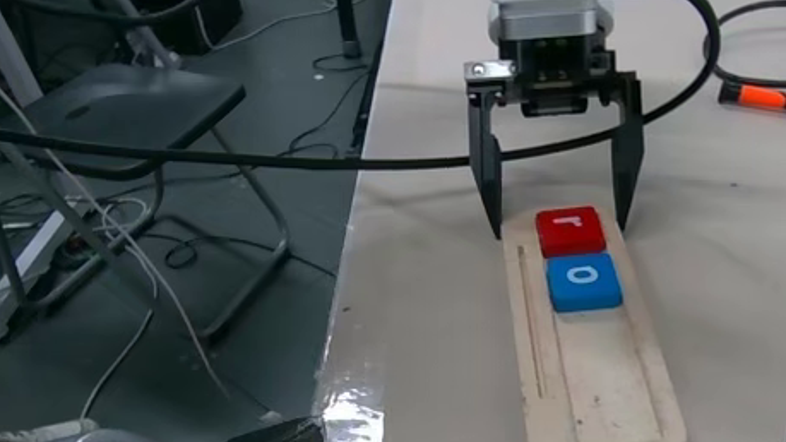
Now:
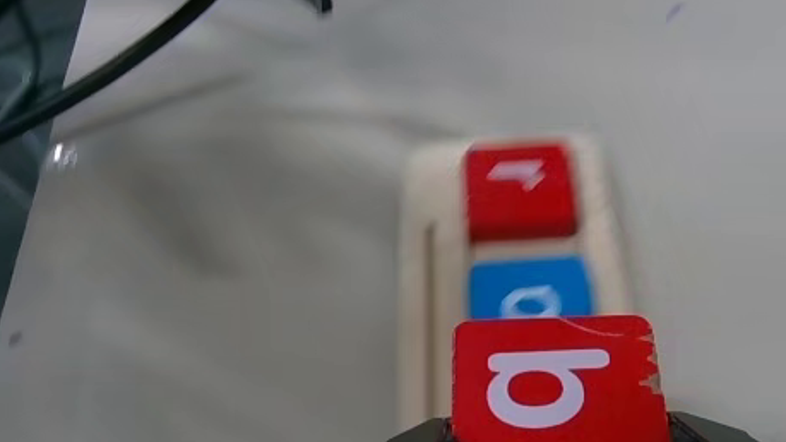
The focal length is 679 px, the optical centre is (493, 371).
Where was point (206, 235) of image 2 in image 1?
[445, 262]
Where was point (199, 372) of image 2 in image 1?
[450, 328]
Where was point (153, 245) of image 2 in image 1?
[412, 265]
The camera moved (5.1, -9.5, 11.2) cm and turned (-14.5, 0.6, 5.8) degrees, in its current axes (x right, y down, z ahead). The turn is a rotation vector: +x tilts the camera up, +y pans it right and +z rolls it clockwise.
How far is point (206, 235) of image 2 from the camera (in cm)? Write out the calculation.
Same point in image 1: (445, 262)
Lens distortion: small
Without the rotation = (445, 262) rotated by (14.5, -0.6, -5.8) degrees = (413, 81)
Shift in x = 413 - 206 = 207 px
Pixels from centre = 413 - 493 = -80 px
Depth = (focal length * move right - pixels from centre * move ahead) / shift = (679 * 5.1 - (-80) * 11.2) / 207 = (3462.9 - (-896)) / 207 = 4358.9 / 207 = 21.1 cm
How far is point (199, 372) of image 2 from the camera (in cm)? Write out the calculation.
Same point in image 1: (450, 328)
Lens distortion: small
Without the rotation = (450, 328) rotated by (14.5, -0.6, -5.8) degrees = (427, 154)
Shift in x = 427 - 199 = 228 px
Pixels from centre = 427 - 493 = -66 px
Depth = (focal length * move right - pixels from centre * move ahead) / shift = (679 * 5.1 - (-66) * 11.2) / 228 = (3462.9 - (-739.2)) / 228 = 4202.1 / 228 = 18.4 cm
